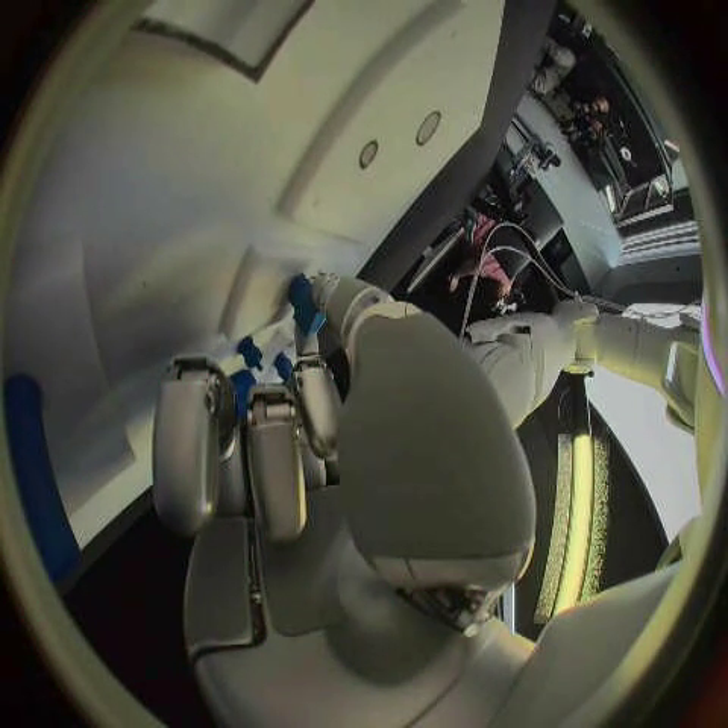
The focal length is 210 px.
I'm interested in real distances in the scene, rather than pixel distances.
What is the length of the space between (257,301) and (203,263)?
43 millimetres

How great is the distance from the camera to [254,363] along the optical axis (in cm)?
13.9

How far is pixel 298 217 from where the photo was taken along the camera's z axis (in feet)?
0.276

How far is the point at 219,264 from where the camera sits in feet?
0.233

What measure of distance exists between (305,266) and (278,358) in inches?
4.88

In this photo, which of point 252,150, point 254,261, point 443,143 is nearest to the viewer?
point 252,150

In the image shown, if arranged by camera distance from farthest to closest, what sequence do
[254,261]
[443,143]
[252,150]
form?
[443,143] → [254,261] → [252,150]

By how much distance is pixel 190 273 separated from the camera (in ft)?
0.199

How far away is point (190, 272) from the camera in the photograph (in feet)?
0.198

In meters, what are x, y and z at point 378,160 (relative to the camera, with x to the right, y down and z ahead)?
(0.011, -0.089, 0.091)

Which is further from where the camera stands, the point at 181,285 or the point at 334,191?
the point at 334,191

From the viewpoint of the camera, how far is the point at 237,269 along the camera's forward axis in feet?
0.270

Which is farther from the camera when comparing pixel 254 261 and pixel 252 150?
pixel 254 261

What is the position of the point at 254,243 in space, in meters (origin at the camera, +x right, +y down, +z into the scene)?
(-0.046, -0.043, 0.079)

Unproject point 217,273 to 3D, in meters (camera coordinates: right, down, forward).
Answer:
(-0.061, -0.031, 0.074)

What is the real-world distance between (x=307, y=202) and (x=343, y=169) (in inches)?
0.85

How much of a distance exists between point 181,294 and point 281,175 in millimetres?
55

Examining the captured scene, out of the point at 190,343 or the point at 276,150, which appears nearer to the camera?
the point at 276,150

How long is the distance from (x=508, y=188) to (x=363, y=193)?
1.676ft

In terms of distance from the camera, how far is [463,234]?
1236 millimetres

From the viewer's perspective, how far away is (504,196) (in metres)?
0.377

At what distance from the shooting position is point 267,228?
0.079 m

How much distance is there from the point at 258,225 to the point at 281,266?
3.0 cm
